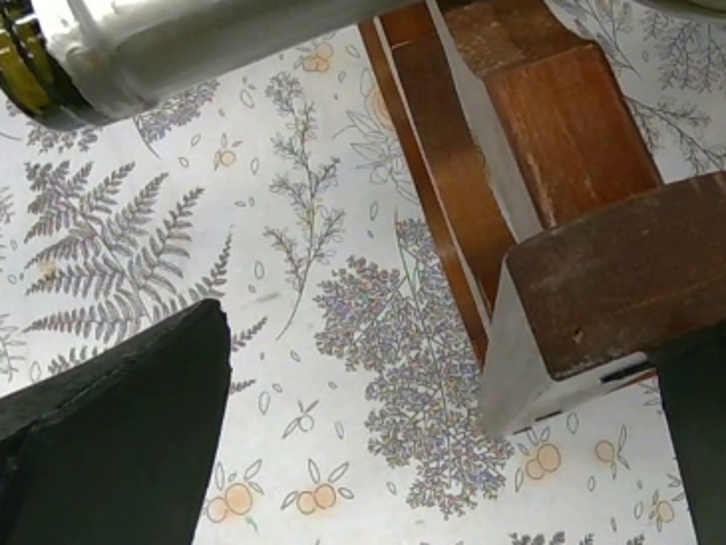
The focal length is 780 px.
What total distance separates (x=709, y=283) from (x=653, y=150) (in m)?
0.302

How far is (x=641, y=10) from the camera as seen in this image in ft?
1.229

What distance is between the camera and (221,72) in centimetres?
11.6

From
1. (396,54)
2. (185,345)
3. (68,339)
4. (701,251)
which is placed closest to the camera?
(701,251)

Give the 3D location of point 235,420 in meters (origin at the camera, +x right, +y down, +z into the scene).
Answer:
(-0.055, 0.064, 0.353)

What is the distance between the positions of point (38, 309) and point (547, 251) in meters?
0.341

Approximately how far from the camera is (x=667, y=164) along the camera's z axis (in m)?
0.354

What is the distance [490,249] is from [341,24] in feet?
0.358

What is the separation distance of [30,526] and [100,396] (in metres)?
0.019

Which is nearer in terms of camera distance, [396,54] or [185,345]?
[185,345]

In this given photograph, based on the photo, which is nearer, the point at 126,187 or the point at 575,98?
the point at 575,98

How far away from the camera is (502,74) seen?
0.093 meters

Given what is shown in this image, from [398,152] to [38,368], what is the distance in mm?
191

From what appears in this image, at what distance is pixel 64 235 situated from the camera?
0.384 metres

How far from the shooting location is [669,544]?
1.039 feet

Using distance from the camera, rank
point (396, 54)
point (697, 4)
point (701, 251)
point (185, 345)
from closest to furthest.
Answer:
point (701, 251) < point (697, 4) < point (185, 345) < point (396, 54)

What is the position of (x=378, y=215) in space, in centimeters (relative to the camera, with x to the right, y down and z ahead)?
(0.8, -2.7, 36.6)

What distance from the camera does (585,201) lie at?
0.286 feet

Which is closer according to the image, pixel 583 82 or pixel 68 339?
pixel 583 82

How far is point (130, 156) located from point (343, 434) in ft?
0.560

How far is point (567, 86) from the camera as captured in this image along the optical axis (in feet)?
0.299

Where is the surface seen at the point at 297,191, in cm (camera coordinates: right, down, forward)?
(-3.0, -3.9, 37.4)

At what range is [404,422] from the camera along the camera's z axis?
0.343 m
